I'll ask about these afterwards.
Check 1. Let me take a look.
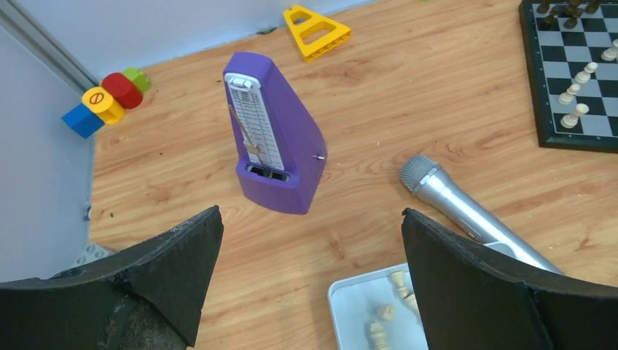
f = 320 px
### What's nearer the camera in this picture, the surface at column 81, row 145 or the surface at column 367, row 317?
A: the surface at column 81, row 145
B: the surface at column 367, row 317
B

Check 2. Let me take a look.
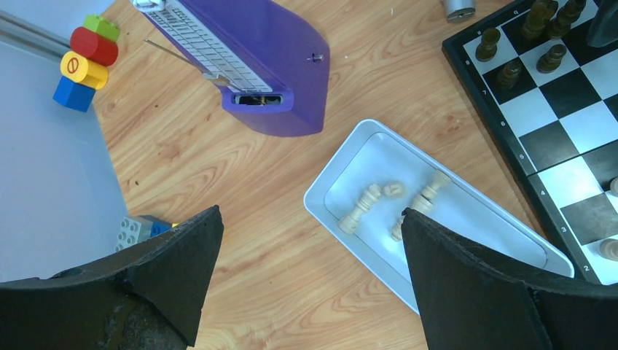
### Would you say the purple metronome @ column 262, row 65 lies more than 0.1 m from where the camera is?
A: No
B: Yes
B

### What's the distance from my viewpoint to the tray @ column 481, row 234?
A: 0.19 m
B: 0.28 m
B

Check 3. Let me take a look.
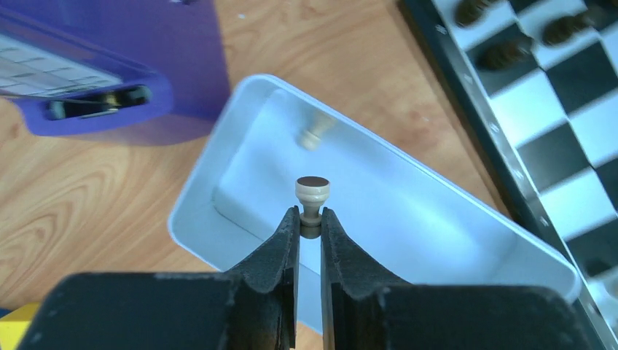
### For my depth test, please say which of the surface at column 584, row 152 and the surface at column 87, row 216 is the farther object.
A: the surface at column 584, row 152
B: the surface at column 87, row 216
B

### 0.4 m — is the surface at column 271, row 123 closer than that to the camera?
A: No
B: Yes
B

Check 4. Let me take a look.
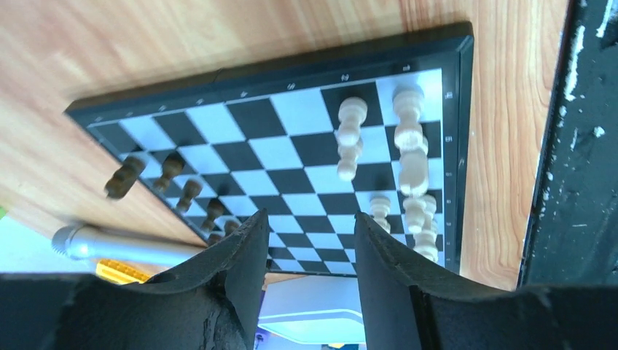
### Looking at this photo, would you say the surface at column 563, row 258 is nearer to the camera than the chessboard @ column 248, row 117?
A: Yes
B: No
B

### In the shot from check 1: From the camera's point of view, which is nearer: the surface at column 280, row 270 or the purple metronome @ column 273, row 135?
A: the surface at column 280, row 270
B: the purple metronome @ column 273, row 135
B

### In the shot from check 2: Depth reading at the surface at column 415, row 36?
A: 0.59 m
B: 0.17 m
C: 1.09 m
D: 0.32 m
D

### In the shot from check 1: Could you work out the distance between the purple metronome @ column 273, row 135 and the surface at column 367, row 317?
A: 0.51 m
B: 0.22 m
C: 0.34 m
B

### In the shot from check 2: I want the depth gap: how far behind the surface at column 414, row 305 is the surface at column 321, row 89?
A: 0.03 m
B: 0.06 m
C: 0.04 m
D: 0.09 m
D

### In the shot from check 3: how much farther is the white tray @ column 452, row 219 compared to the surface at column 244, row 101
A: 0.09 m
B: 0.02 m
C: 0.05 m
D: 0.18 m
C

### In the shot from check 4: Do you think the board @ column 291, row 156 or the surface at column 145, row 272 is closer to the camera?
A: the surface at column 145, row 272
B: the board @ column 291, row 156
B

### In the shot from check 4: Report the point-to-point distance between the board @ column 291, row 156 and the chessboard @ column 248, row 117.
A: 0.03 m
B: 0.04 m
B

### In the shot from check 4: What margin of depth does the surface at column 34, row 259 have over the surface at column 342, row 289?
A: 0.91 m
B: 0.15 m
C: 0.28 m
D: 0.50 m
B

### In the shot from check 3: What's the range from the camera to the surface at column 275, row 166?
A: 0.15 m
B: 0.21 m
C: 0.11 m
B

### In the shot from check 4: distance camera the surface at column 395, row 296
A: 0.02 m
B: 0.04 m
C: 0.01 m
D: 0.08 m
D

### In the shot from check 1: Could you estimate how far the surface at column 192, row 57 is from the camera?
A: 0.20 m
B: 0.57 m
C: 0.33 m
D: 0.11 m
B

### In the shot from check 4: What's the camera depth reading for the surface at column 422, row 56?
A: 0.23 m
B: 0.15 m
B

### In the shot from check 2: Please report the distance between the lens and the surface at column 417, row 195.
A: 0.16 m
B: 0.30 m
B

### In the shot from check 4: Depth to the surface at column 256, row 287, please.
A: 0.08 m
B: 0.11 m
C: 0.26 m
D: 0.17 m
B

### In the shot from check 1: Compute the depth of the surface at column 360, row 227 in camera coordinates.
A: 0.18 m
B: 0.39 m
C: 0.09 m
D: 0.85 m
B

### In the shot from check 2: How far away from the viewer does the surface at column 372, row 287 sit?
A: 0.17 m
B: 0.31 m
B

